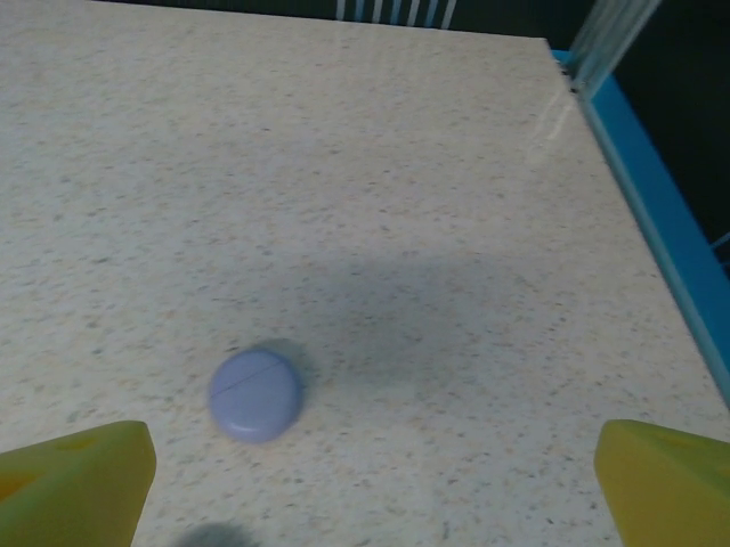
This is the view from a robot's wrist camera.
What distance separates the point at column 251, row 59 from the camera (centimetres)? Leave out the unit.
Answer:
39.7
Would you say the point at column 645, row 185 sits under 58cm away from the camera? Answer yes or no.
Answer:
Yes
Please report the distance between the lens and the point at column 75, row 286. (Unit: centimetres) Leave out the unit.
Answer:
26.6
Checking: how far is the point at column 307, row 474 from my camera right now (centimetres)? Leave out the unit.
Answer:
23.3
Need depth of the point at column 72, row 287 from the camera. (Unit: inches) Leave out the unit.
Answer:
10.5
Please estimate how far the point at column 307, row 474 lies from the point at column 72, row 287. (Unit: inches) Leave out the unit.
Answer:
7.0
